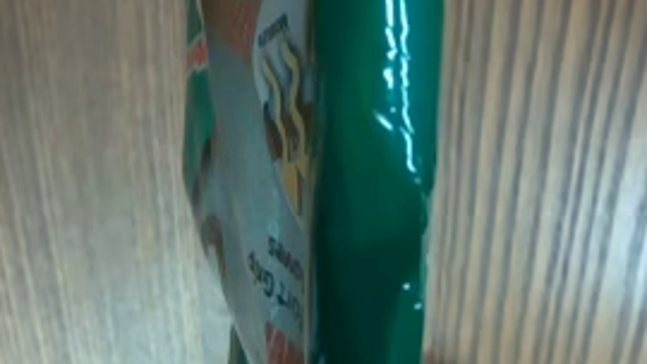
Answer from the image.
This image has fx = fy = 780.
By my estimate, the spot at (x=607, y=113) is 27.2cm from the camera.
The segment joining the spot at (x=492, y=271) and the spot at (x=497, y=89) has a length of 7.1cm.
As the crow flies, the spot at (x=540, y=77) to the spot at (x=178, y=56) is 12.1cm.
The distance between the lens and the spot at (x=497, y=89) is 26.7cm.
A string stretched from the spot at (x=451, y=312) to the spot at (x=176, y=101) would measure 13.0cm.
Looking through the camera, the spot at (x=178, y=56) is about 25.9cm away.
Measured from the camera, the spot at (x=492, y=271) is 29.3cm away.
The camera's distance to the spot at (x=540, y=77) comes out to 26.7cm.
